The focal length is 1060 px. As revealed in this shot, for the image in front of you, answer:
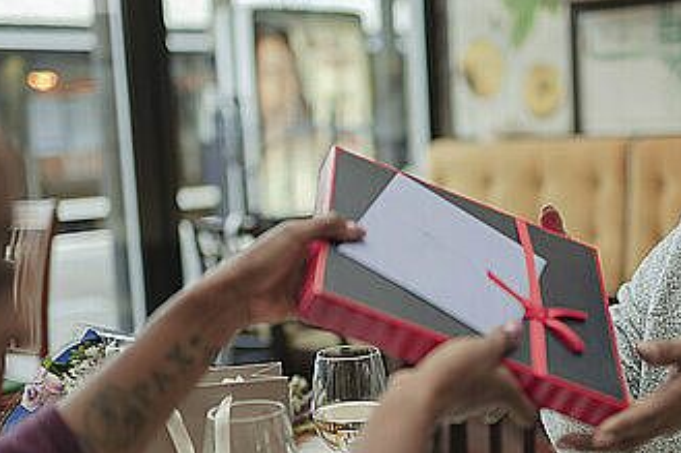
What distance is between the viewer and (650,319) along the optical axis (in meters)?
1.63

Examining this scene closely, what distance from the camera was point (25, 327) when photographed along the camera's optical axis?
312 cm

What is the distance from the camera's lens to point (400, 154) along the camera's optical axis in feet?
17.2

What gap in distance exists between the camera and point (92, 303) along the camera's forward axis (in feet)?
14.2

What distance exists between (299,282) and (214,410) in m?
0.17

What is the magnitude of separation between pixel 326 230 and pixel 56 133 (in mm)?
3290

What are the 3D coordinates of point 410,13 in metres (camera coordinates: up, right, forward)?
(1.03, 0.34, 5.17)

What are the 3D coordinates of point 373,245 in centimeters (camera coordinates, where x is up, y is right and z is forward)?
(-2, 3, 111)

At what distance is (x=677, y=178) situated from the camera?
147 inches

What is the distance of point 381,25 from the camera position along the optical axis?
5128 millimetres

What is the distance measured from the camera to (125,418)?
3.38 ft

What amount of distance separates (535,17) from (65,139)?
207 centimetres

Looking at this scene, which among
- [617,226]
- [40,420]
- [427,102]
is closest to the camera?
[40,420]

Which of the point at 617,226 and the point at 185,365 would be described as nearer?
the point at 185,365

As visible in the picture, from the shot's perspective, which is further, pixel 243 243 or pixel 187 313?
pixel 243 243

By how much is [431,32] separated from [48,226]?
8.37 ft

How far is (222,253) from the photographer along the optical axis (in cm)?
435

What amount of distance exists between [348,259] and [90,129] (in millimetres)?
3335

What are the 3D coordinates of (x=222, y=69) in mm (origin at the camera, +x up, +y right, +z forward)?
(663, -494, 4582)

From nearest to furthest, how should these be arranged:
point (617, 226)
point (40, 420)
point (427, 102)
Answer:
1. point (40, 420)
2. point (617, 226)
3. point (427, 102)

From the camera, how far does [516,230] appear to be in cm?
127

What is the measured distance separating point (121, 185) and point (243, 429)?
3.38 meters

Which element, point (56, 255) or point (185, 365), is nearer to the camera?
point (185, 365)
